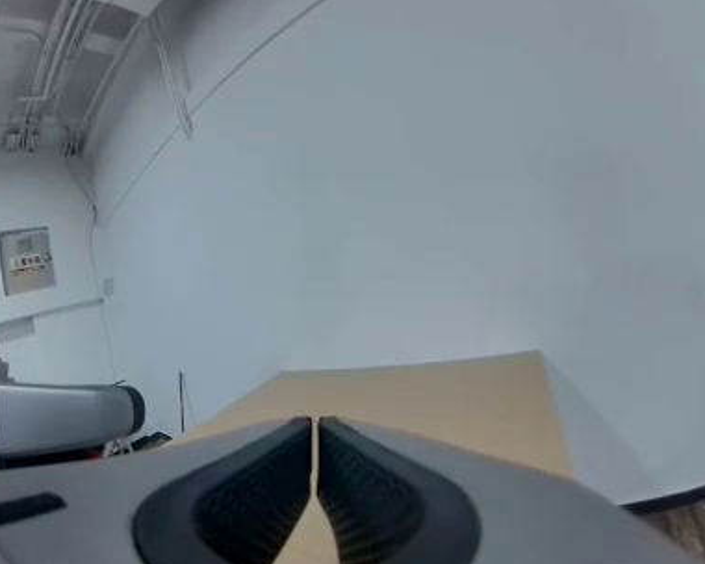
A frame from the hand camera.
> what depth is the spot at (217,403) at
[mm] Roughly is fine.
Around 1441 millimetres.
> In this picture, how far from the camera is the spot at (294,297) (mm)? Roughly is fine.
Maybe 1067 millimetres.
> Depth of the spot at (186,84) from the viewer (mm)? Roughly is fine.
Looks like 1139 millimetres.
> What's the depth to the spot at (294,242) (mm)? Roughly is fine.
1022 millimetres, roughly.
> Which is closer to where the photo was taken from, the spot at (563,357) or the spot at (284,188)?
Closer: the spot at (563,357)
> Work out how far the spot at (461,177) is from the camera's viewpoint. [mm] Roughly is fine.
The spot at (461,177) sits about 759 millimetres away.
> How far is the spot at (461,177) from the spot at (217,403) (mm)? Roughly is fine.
Around 1632 millimetres, point to point.
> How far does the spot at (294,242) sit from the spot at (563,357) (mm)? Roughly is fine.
The distance is about 951 millimetres.
